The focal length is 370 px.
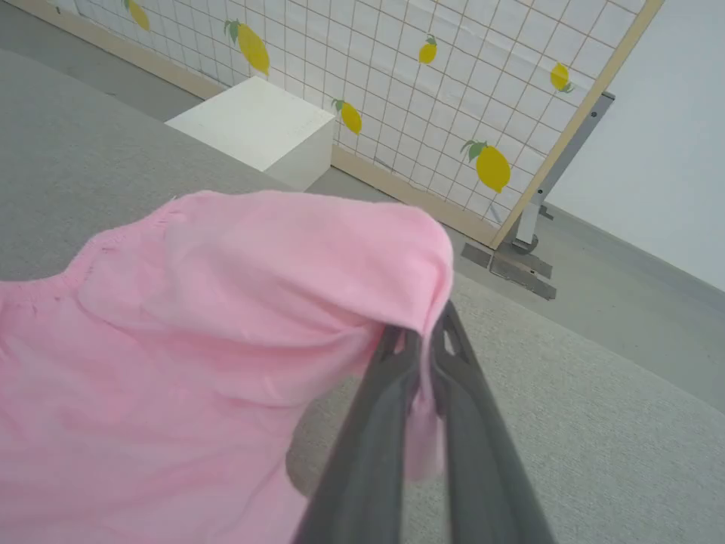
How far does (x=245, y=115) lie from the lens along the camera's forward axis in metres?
0.806

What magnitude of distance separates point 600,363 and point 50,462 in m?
0.408

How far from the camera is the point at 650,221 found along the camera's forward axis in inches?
33.00

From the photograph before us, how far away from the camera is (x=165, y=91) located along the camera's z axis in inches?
40.21

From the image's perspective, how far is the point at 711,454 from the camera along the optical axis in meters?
0.295

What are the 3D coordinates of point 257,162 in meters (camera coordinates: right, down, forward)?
(-0.195, -0.206, 0.724)

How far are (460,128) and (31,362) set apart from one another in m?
0.721

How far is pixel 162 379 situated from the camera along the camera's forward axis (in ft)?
0.724

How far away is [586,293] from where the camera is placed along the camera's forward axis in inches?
33.93

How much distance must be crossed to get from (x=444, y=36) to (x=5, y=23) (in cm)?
129.9

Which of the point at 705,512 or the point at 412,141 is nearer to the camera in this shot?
the point at 705,512

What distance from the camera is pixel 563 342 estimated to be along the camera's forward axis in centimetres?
33.9

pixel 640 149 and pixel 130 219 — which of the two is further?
pixel 640 149

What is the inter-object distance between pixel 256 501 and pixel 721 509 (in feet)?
1.206

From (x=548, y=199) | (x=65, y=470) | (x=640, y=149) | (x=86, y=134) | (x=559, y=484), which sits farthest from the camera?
(x=548, y=199)

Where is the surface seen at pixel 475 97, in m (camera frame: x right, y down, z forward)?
(0.212, -0.329, 0.676)

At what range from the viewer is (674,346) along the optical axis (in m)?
0.807

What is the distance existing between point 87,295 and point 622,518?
39.4 cm

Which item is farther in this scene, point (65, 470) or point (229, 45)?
point (229, 45)

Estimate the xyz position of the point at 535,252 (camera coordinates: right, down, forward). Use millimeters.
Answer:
(447, -50, 918)

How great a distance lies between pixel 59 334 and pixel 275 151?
0.585m

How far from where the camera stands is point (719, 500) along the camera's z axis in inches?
10.57

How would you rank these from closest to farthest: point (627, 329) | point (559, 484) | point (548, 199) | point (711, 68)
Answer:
point (559, 484) < point (711, 68) < point (627, 329) < point (548, 199)
